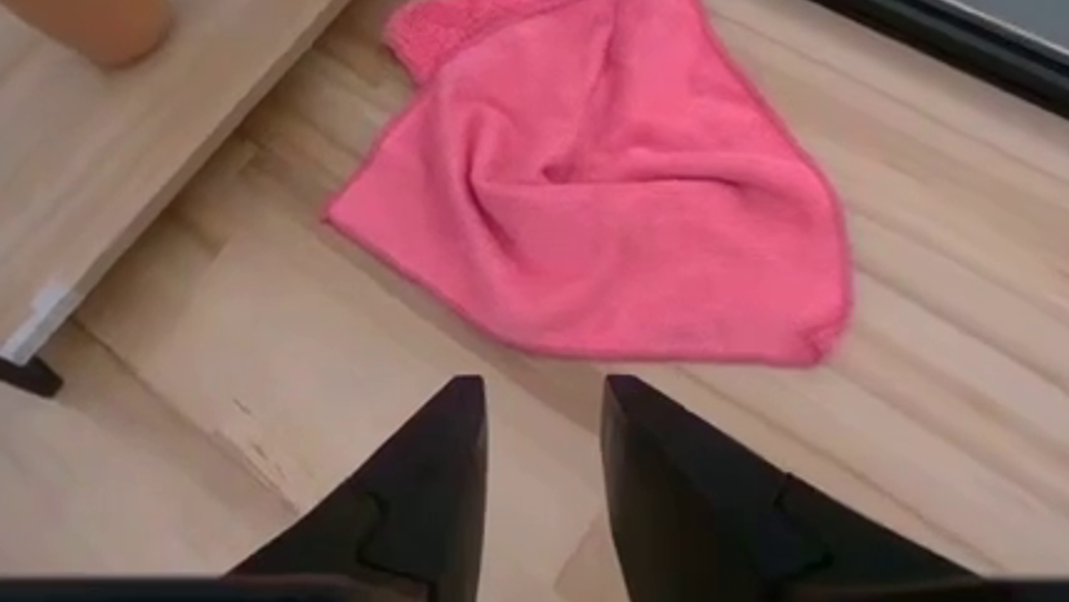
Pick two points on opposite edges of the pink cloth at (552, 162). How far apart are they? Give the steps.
Physical span ≈ 23.4 cm
Edges: (370, 156), (817, 171)
Apparent span = √((817 − 370)² + (171 − 156)²) = 447 px
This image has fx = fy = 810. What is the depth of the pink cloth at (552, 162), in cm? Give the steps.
Depth = focal length × physical span ÷ apparent span = 810 × 23.4 ÷ 447 = 42.4 cm
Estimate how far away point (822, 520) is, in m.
0.067
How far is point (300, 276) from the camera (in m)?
0.435
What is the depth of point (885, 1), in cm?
43.2
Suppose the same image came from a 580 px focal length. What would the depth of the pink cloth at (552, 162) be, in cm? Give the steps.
Depth = focal length × physical span ÷ apparent span = 580 × 23.4 ÷ 447 = 30.4 cm
